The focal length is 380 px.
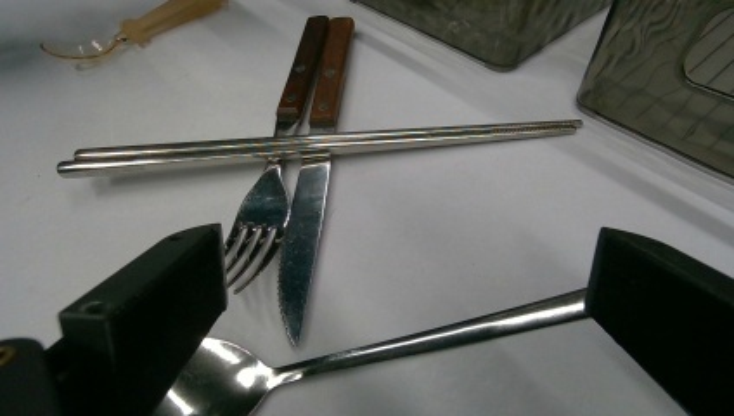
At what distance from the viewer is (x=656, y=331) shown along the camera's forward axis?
73 mm

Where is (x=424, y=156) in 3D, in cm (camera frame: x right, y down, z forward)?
(2.7, -2.4, 17.7)

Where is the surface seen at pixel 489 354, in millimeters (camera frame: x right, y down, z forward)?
(40, 47, 121)

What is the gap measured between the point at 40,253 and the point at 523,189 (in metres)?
0.212

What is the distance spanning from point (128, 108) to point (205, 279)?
0.201 m

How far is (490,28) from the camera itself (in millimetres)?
197

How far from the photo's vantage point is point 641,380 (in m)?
0.113

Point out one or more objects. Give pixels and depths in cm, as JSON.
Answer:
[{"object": "spoon", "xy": [416, 342], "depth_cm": 12.6}]

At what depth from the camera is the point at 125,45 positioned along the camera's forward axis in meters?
0.269

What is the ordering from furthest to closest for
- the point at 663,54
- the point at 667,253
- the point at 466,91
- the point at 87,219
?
the point at 466,91 > the point at 87,219 > the point at 663,54 > the point at 667,253

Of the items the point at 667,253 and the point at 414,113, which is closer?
the point at 667,253

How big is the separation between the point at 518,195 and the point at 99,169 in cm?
18.8

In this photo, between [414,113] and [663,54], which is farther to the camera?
[414,113]

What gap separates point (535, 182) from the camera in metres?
0.162

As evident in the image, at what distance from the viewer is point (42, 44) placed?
28.6 centimetres

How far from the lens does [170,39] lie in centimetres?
27.3

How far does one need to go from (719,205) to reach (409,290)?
126 millimetres

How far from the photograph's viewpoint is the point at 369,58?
231mm
